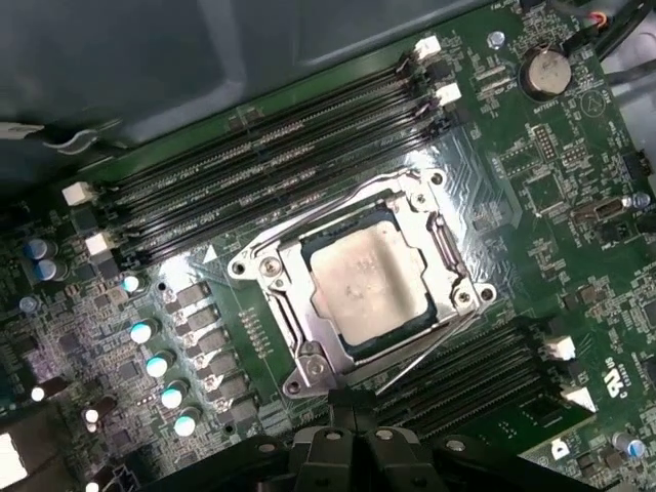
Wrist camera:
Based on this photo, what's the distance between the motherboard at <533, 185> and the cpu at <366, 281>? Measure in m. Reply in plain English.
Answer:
In the real scene, the motherboard at <533, 185> and the cpu at <366, 281> are separated by 0.091 m, point to point.
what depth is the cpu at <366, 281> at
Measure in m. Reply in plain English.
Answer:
The distance from the camera to the cpu at <366, 281> is 0.170 m.
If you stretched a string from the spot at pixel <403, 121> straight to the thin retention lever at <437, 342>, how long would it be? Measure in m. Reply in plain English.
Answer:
From the spot at pixel <403, 121> to the thin retention lever at <437, 342> it is 0.099 m.
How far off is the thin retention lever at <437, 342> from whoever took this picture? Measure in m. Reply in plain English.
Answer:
The photo places the thin retention lever at <437, 342> at a depth of 0.180 m.
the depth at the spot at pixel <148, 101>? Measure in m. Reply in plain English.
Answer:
From the lens, the spot at pixel <148, 101> is about 0.150 m away.
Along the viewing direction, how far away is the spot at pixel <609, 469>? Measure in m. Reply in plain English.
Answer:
The depth at the spot at pixel <609, 469> is 0.189 m.
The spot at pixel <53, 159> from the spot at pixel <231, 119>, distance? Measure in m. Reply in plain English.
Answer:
In the real scene, the spot at pixel <53, 159> and the spot at pixel <231, 119> are separated by 0.069 m, point to point.
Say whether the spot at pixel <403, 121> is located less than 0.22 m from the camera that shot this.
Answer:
yes
